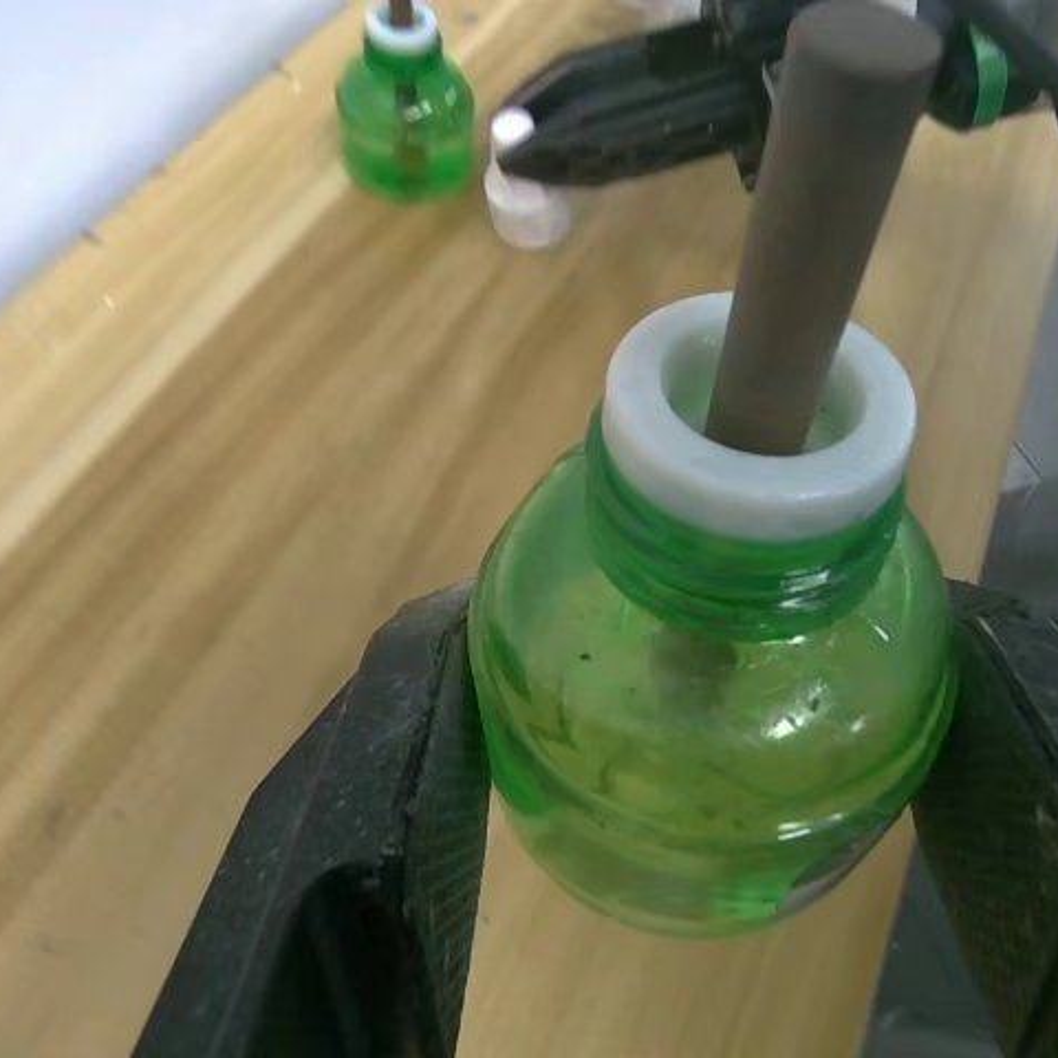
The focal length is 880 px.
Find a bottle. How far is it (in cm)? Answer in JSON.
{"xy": [710, 627], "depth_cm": 6.6}
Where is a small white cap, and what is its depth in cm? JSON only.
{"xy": [812, 494], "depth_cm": 5.8}
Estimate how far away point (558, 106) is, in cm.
25.8
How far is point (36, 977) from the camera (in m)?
0.176
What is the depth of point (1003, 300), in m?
0.309
